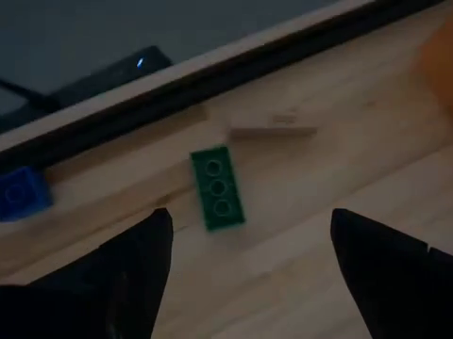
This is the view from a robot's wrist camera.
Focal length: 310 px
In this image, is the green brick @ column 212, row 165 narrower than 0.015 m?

no

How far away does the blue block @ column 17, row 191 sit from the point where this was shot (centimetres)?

Approximately 22.6 cm.

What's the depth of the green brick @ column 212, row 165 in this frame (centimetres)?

Around 24.4 cm.

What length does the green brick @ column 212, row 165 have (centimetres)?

Best guess, 6.3 cm.

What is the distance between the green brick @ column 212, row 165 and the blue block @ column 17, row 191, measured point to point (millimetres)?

roughly 148 mm

